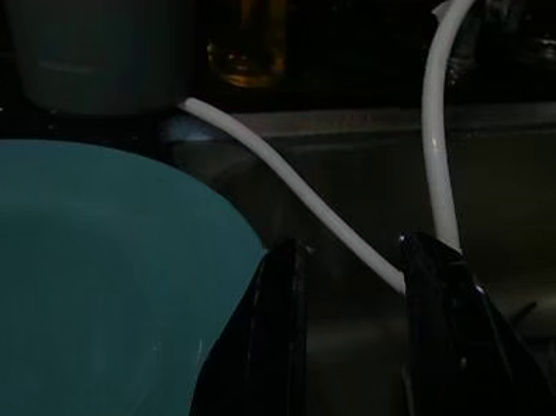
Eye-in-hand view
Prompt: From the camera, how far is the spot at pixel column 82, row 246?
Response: 9.1 inches

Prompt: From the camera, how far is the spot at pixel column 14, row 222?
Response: 9.4 inches

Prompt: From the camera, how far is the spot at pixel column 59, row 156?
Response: 10.3 inches

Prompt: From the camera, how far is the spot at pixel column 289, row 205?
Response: 16.4 inches

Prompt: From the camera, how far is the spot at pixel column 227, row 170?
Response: 15.5 inches

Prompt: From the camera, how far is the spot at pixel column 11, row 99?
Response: 14.2 inches

